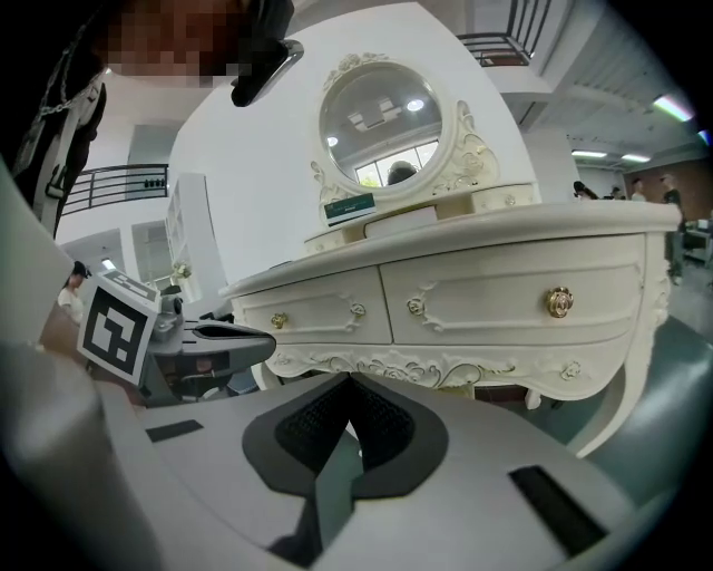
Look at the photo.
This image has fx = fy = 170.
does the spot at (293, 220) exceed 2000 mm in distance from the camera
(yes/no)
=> no
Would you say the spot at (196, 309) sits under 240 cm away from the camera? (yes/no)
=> yes
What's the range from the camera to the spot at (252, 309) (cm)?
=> The spot at (252, 309) sits about 43.7 cm away.
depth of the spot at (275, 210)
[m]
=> Its depth is about 0.914 m.
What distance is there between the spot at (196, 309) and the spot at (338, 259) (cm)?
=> Straight line: 187.8 cm.
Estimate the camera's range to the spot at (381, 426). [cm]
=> 7.4 cm or so.
